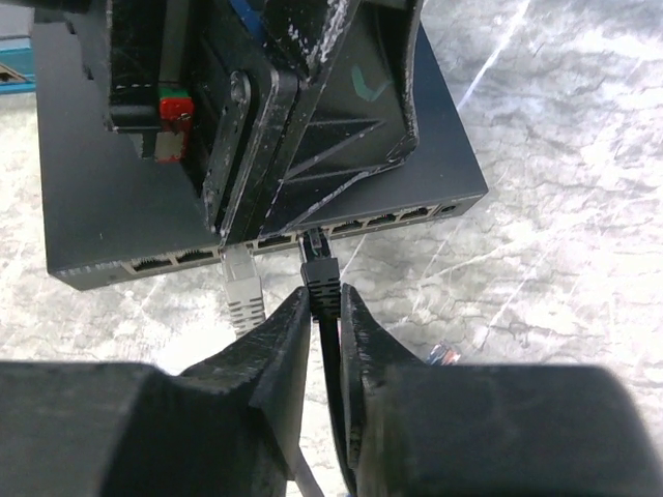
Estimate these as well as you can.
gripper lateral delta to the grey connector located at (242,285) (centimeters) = left by 2.9
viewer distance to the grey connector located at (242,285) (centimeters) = 14.6
